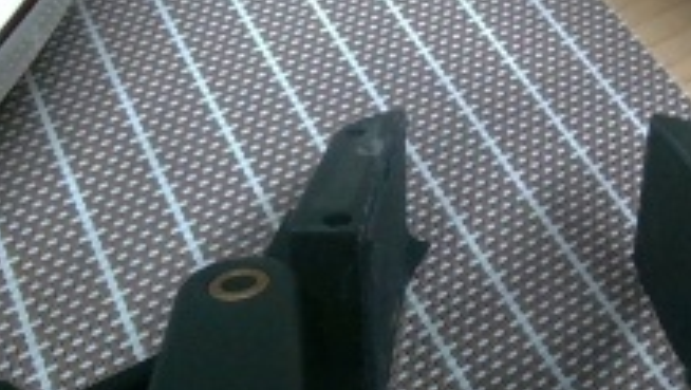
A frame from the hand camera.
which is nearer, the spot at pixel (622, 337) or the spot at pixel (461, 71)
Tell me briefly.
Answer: It looks like the spot at pixel (622, 337) is nearer.
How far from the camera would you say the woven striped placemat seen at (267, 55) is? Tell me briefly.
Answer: Roughly 129 millimeters.
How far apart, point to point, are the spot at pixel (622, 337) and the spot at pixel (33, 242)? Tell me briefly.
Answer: Estimated: 93 millimeters.
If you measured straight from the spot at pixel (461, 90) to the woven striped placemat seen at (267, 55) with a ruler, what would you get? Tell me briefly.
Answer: About 36 millimeters apart.
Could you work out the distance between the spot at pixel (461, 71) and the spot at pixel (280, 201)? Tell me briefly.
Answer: Around 40 millimeters.
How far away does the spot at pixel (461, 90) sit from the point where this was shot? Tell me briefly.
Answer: Somewhere near 123 millimeters.
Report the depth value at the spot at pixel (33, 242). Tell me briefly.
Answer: Close to 117 millimeters.
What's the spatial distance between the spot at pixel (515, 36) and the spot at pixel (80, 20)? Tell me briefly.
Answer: About 81 millimeters.
